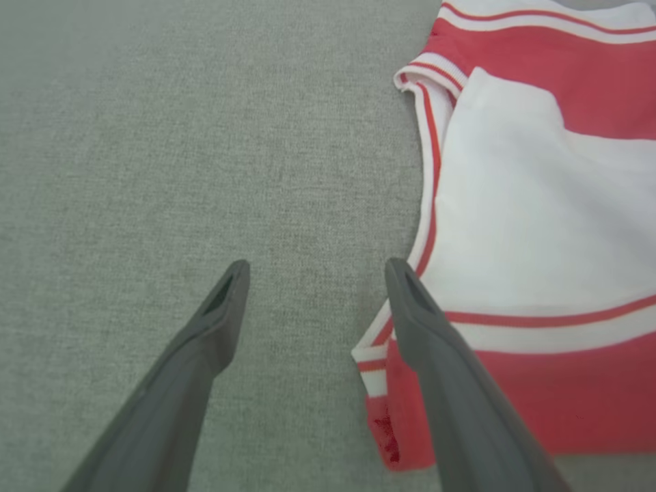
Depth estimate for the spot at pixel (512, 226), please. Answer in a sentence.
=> The spot at pixel (512, 226) lies at roughly 5.6 inches from the camera.
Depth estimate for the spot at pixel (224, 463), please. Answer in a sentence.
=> The spot at pixel (224, 463) lies at roughly 4.1 inches from the camera.
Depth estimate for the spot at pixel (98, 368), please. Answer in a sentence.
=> The spot at pixel (98, 368) lies at roughly 4.5 inches from the camera.
